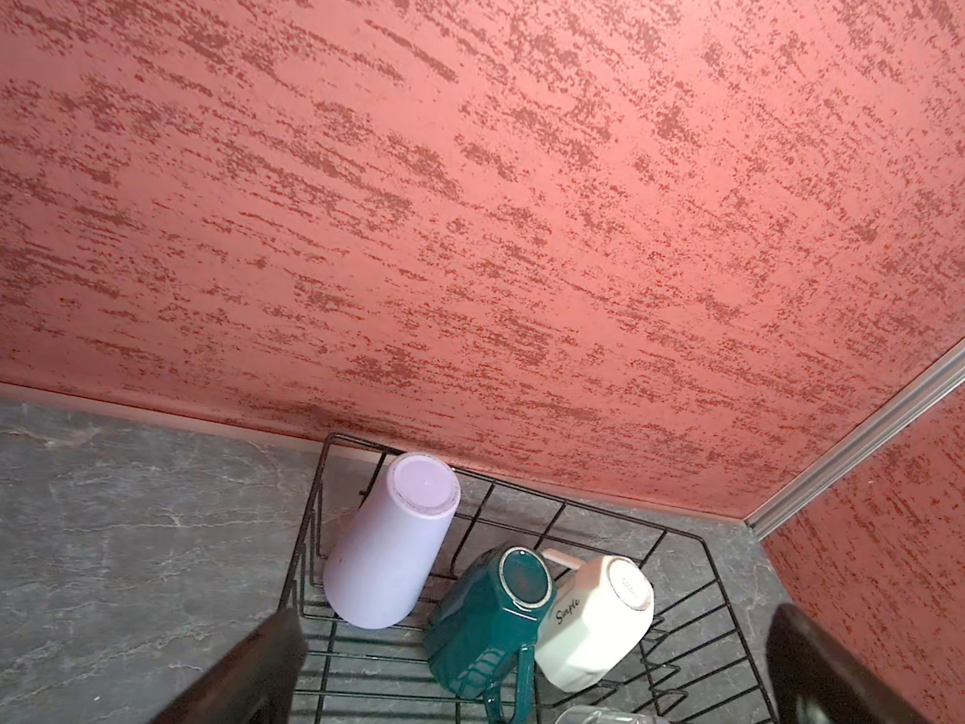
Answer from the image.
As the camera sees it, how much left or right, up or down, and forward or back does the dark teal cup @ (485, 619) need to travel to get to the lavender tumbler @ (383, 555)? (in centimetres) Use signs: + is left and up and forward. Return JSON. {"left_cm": 7.4, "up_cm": 4.9, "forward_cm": -1.0}
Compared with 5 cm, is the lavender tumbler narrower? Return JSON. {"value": false}
